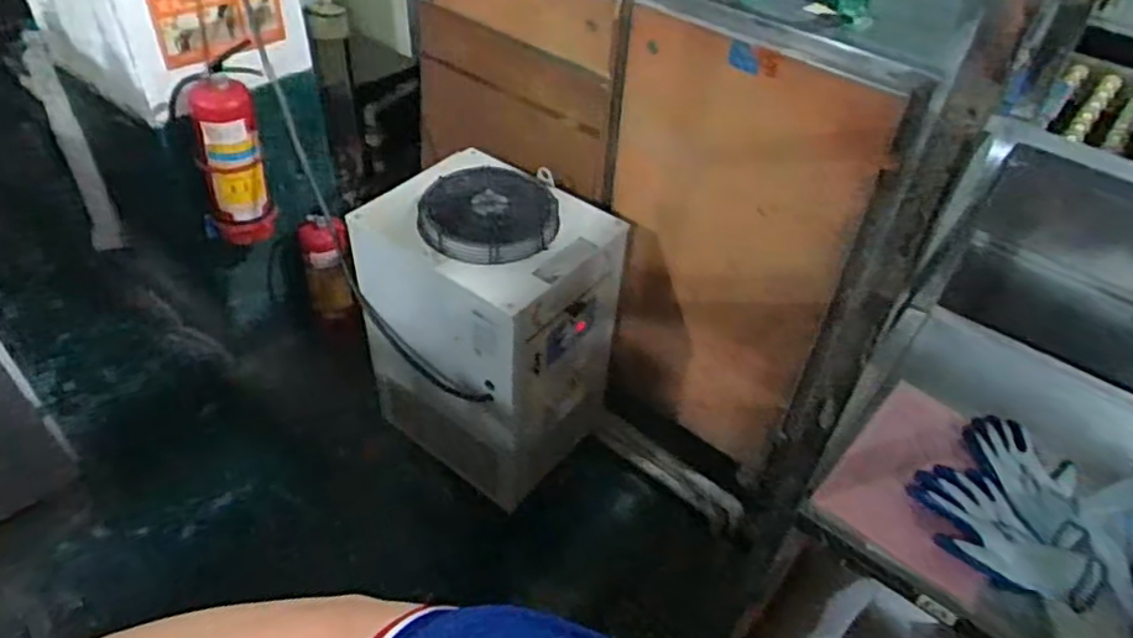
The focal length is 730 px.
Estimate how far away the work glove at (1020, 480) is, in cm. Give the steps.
Endpoints: (974, 418), (1052, 541)
Real size ≈ 20.1 cm
Size in the image = sqrt((1052 - 974)^2 + (541 - 418)^2) = 146 px
Depth = focal length * real size / size in the image = 730 * 20.1 / 146 = 100.5 cm
